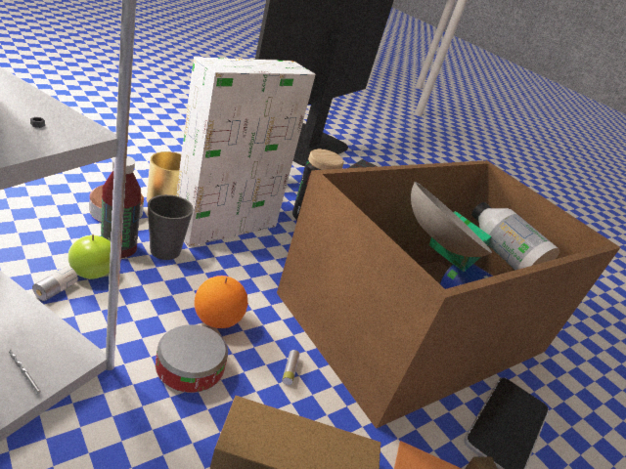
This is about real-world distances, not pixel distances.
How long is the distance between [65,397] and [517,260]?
2.022ft

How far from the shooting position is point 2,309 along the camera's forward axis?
0.606 m

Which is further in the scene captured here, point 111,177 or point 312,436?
point 111,177

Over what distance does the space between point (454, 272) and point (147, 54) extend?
1.243 metres

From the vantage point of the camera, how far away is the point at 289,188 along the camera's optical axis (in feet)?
3.551

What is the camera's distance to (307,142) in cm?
125.4

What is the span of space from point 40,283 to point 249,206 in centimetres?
34.6

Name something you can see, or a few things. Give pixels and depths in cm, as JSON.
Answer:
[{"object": "phone", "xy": [508, 426], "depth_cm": 67.1}, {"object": "box", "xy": [240, 143], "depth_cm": 76.8}, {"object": "battery", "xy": [55, 283], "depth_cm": 65.5}]

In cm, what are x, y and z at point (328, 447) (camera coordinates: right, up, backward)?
(1.6, -23.1, -54.2)

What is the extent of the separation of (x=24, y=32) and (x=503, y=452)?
159.7 centimetres

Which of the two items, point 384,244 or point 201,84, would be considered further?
point 201,84

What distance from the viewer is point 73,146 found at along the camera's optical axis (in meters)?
0.405

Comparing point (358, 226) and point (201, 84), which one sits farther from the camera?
point (201, 84)

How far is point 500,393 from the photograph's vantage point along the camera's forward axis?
719 millimetres

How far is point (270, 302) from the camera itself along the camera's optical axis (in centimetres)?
76.6

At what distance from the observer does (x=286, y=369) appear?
2.132 ft

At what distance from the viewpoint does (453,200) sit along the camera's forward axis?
2.902 feet

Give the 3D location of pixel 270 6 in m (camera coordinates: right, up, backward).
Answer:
(-0.077, 0.411, -0.903)
